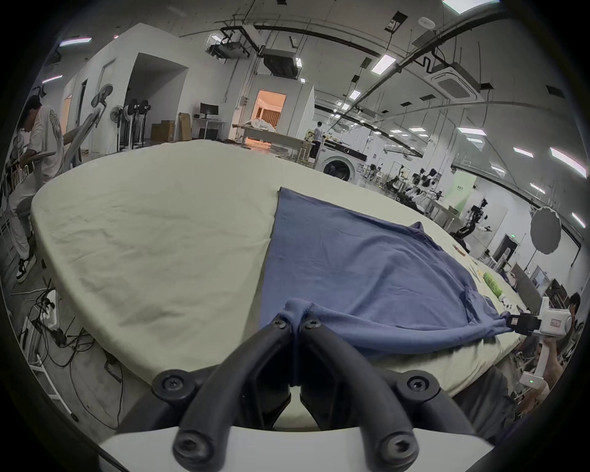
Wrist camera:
Compute the norm of the vector from point <182, 140> to point <353, 165>. Use meters. Answer in a sentence.

The direct distance between point <182, 140> and point <353, 165> works out to 5.01 metres.

Let me know the depth of point <170, 292>. Use meters. Answer in a sentence.

From the viewpoint of this photo, point <170, 292> is 0.14 metres away.

What's the distance to point <182, 140> from the camera position, in meters? Answer in a sentence.

From the viewpoint of this photo, point <182, 140> is 4.01 metres away.

what depth is point <148, 289> at
Use meters. Answer in a sentence.

The camera sees point <148, 289> at a depth of 0.13 metres.

